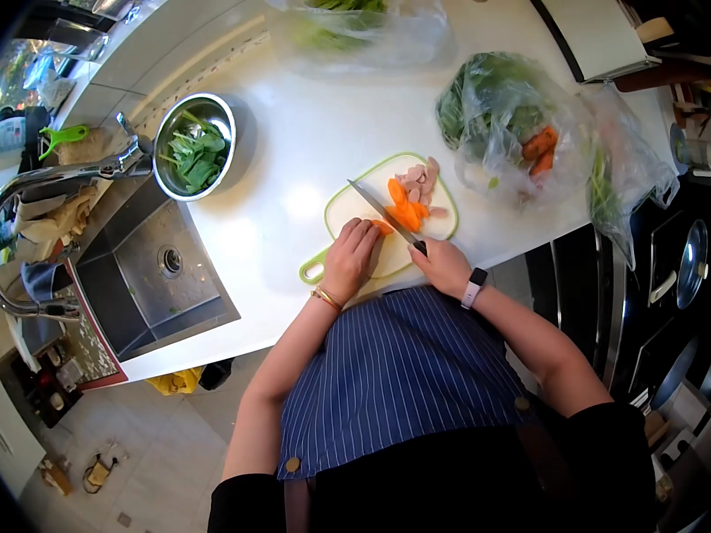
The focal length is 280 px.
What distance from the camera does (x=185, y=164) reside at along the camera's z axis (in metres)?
0.393

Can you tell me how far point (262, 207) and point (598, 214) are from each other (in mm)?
659

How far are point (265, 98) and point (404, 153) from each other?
0.259 m

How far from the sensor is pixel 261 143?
1.391 feet

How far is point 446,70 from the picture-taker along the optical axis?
36.5 cm

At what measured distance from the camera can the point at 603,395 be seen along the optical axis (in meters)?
0.180

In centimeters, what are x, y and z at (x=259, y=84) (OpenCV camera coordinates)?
(-17.0, -31.6, 38.0)

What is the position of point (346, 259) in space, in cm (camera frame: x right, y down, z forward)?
(-1.3, -1.0, 39.3)

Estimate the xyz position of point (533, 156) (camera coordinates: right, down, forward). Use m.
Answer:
(0.307, -0.191, 0.372)

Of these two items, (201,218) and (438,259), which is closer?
(438,259)

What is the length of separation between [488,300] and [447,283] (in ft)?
0.219

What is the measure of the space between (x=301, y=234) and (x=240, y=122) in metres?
0.243

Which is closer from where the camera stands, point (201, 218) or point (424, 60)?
point (424, 60)

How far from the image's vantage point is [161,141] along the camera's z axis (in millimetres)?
379

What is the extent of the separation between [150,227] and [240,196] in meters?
0.495

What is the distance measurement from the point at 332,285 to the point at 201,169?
0.958 feet

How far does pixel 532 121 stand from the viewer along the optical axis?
1.100 feet

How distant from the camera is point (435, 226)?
450 millimetres

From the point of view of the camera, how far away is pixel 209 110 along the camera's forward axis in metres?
0.414

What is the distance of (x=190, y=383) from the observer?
0.775 m
